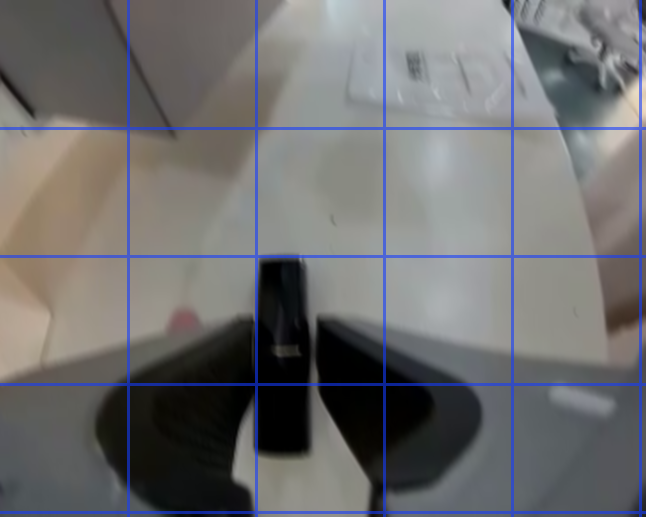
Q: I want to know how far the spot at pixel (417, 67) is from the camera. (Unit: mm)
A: 182
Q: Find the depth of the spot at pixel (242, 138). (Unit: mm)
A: 162
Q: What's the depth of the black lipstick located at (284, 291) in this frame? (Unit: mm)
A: 116
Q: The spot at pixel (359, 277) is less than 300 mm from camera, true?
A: Yes
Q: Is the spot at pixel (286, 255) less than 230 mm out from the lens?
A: Yes
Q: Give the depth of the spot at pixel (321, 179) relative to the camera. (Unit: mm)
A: 149
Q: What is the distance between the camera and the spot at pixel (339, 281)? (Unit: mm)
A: 132
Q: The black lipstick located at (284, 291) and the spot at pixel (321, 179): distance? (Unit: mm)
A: 70
